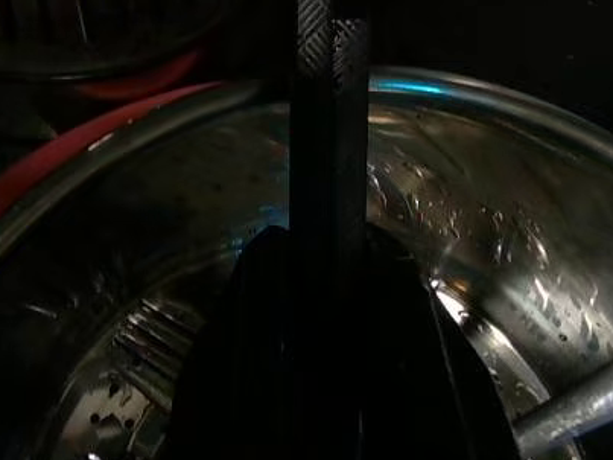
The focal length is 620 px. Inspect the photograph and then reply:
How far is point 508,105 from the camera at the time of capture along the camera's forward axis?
0.403ft

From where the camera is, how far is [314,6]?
0.272 feet

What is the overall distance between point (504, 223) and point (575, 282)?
2.2cm

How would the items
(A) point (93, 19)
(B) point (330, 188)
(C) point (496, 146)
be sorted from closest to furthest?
(B) point (330, 188)
(C) point (496, 146)
(A) point (93, 19)

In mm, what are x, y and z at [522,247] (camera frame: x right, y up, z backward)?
(51, -4, -149)

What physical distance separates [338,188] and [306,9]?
25mm

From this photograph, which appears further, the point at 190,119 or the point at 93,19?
the point at 93,19

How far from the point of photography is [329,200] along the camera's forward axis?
8.0 centimetres

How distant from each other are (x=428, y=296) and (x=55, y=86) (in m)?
0.148

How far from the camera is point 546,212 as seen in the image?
140 mm

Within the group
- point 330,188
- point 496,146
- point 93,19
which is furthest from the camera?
point 93,19

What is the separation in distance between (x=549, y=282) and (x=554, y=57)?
0.120 meters

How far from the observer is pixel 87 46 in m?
0.184

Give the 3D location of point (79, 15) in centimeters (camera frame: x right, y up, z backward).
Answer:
(-7.2, 6.8, -18.7)

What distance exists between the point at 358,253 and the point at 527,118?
61 mm

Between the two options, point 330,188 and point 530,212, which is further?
point 530,212

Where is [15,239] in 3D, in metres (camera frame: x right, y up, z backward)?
(-0.047, -0.002, -0.097)

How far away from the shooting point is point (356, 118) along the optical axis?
8.4cm

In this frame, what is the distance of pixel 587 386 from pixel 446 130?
0.067m

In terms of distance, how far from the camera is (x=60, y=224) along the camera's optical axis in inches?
3.98

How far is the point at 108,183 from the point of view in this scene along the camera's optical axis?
0.334 ft

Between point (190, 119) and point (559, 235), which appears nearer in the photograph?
point (190, 119)

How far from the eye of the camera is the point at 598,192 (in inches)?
5.21
